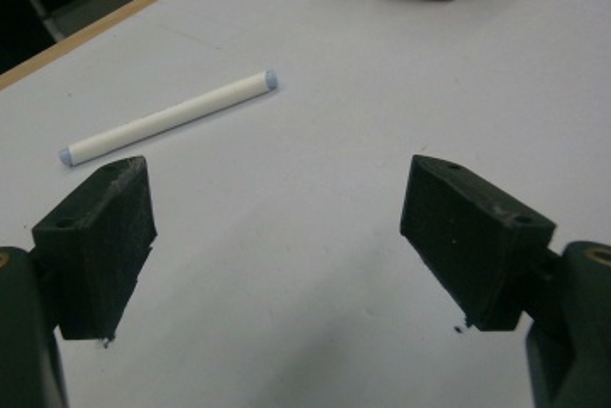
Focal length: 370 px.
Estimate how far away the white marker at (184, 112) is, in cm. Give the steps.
True size ≈ 14.6 cm
Edges: (61, 159), (275, 78)
Size in pixels = √((275 − 61)² + (159 − 78)²) = 229 px
Distance from the camera = focal length × true size / size in pixels = 370 × 14.6 / 229 = 23.6 cm
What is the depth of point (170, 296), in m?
0.16
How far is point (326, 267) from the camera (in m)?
0.16
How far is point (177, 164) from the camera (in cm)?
21.9
